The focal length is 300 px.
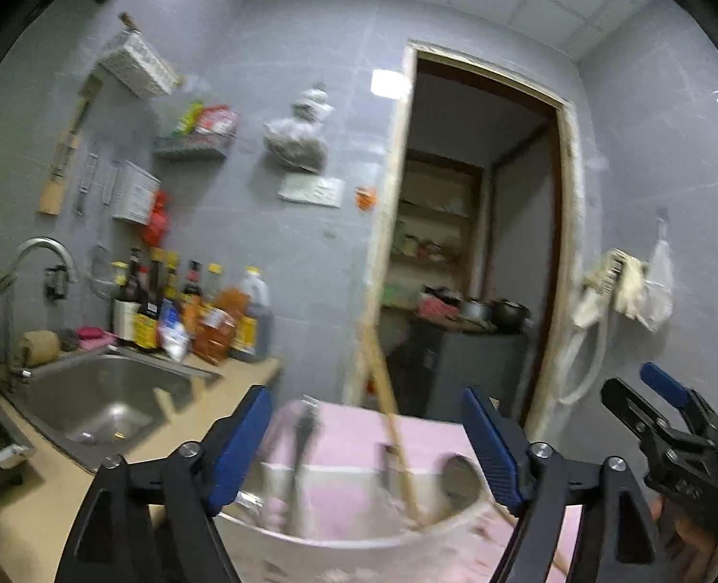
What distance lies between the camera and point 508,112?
56.23 inches

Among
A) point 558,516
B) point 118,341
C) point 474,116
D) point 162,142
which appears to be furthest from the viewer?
point 474,116

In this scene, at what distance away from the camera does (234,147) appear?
812 mm

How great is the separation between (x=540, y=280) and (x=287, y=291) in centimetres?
119.8

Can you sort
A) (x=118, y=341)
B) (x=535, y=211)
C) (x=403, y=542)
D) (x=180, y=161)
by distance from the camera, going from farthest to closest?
1. (x=535, y=211)
2. (x=180, y=161)
3. (x=118, y=341)
4. (x=403, y=542)

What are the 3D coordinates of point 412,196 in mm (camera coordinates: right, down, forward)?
(416, -747, 2201)

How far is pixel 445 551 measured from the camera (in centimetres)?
12.4

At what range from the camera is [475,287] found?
204.6 cm

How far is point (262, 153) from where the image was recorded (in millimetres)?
816

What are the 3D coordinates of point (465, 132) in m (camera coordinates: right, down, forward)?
(0.782, -1.200, 1.867)

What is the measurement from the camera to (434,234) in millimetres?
2209

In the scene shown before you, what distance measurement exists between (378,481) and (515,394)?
1.391 m

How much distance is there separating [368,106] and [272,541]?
1.032m

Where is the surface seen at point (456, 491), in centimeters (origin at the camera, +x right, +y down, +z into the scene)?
(6.7, 13.4, 15.8)

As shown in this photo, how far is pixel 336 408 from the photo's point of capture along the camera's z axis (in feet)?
1.739

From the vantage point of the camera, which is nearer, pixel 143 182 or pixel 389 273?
pixel 143 182

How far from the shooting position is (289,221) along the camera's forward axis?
0.824 meters

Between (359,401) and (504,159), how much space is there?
1.913 m

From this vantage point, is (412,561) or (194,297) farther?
(194,297)

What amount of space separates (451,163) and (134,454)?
2425mm

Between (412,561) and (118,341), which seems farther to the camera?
(118,341)

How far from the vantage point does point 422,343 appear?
144.5 centimetres

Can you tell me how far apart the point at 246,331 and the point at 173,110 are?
0.809 meters
